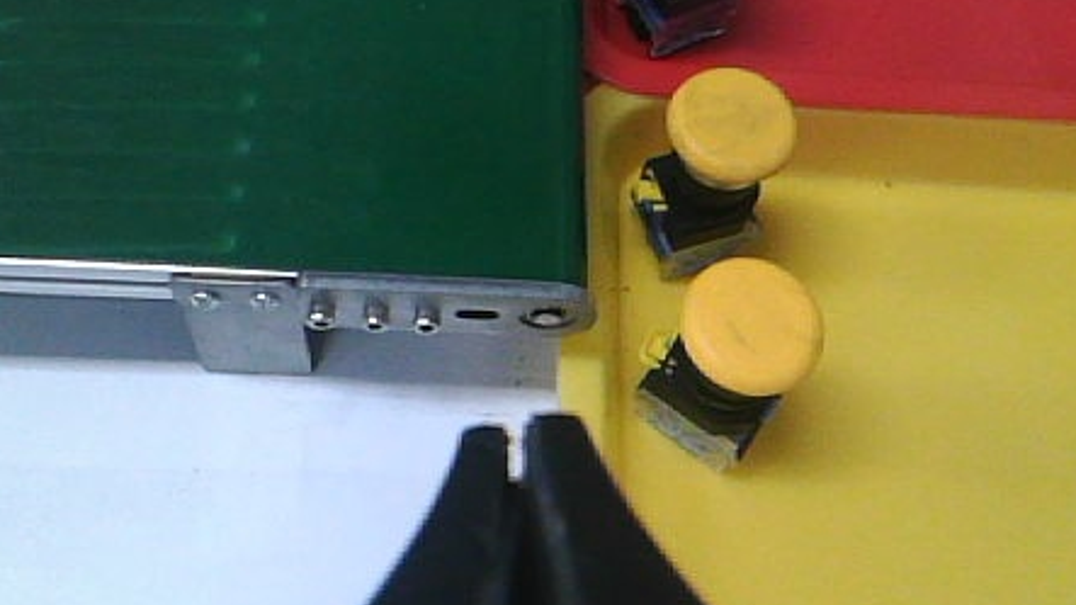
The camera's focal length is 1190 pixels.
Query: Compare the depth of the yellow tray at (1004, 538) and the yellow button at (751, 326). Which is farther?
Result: The yellow tray is more distant.
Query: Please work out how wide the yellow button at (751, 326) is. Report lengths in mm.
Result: About 37 millimeters.
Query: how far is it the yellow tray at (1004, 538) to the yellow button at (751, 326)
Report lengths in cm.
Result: My estimate is 12.3 centimeters.
